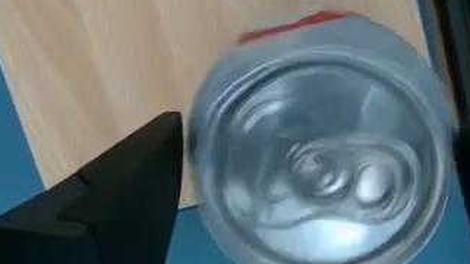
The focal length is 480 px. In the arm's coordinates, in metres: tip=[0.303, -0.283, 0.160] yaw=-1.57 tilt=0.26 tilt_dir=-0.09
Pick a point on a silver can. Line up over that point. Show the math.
Silver can: pixel (324, 125)
Spot straight below the gripper: (325, 144)
Offset right in the image ≈ -0.001 m
Offset up in the image ≈ 0.005 m
Image right, in the arm's axes = (cos(yaw), sin(yaw)) = (cos(-1.57), sin(-1.57)) = (0.001, -1.000)
Image up, in the arm's axes = (-sin(yaw), cos(yaw)) = (1.000, 0.001)
Move = offset right * image right + offset up * image up = -0.001 * (0.001, -1.000) + 0.005 * (1.000, 0.001) = (0.005, 0.001) m
Goal = tip + move = (0.303, -0.283) + (0.005, 0.001) = (0.308, -0.282) m
Length of the move = sqrt(0.005^2 + 0.001^2) = 0.005 m
Lined up to begin with (within 0.02 m)? 0.005 < 0.02, so yes
